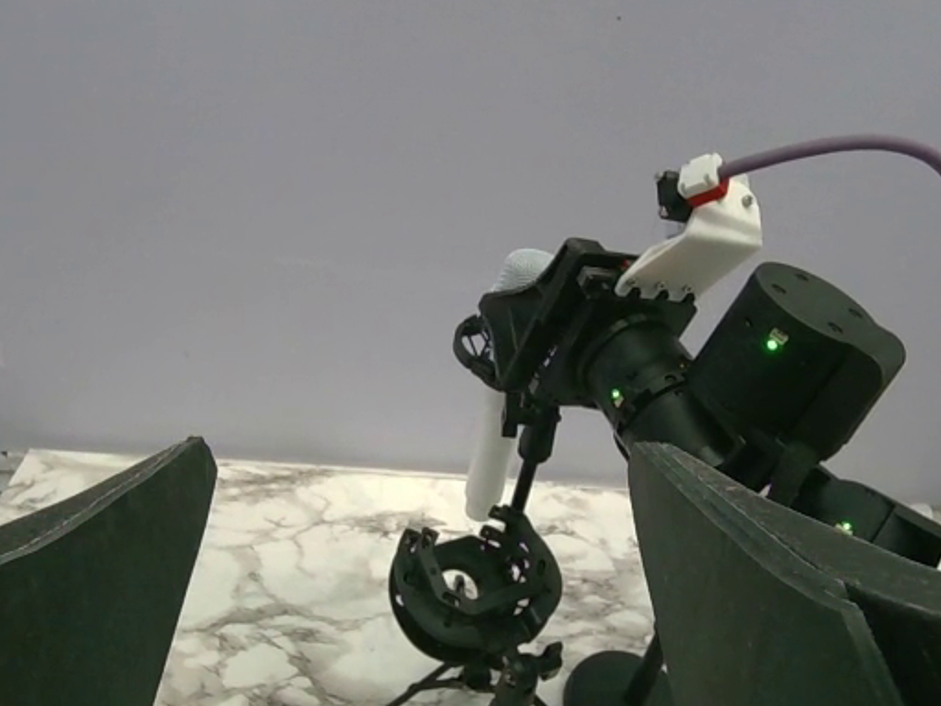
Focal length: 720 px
I want to know the distance between the gripper fingertips and the microphone near column 494, row 450. (in millimeters) -> 395
